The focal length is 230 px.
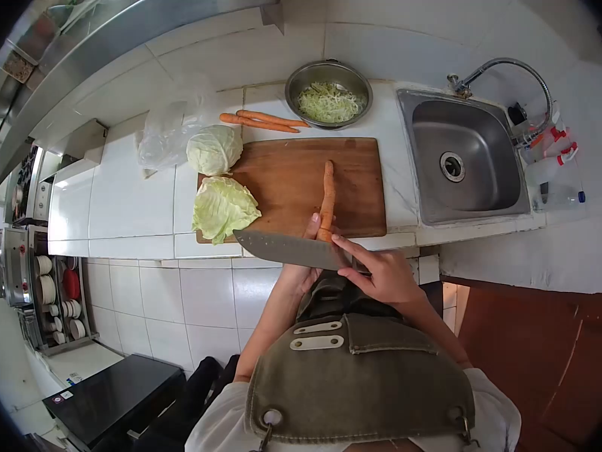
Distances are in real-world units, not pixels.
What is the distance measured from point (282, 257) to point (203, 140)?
280mm

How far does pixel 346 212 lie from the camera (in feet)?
1.524

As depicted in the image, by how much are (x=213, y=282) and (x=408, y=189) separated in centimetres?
130.8

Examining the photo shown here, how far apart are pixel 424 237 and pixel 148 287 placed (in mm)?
1746

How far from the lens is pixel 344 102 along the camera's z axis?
48.5 cm

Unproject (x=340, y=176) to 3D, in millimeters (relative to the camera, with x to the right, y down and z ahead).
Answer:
(83, -105, 478)

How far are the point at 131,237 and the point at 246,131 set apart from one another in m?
0.438

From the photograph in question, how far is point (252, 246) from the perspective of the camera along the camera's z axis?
0.294 meters

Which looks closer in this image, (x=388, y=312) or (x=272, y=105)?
(x=388, y=312)

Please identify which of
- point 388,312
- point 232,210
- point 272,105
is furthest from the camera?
point 272,105

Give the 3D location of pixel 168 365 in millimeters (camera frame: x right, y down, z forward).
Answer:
(-1033, 1084, 1326)

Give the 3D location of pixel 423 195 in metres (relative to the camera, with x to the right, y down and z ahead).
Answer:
(0.287, -0.072, 0.484)

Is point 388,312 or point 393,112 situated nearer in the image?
point 388,312

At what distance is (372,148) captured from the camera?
0.480 metres

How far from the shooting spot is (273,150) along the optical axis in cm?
48.4

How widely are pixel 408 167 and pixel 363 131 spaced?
14.1cm

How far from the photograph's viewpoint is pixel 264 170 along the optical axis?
0.482 metres

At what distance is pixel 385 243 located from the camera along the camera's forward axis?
484 mm

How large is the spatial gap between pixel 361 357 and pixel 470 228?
0.469 m

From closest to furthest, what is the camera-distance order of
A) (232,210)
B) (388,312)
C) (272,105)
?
(388,312) < (232,210) < (272,105)

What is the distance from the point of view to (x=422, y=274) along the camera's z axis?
1.353m

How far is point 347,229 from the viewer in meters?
0.465
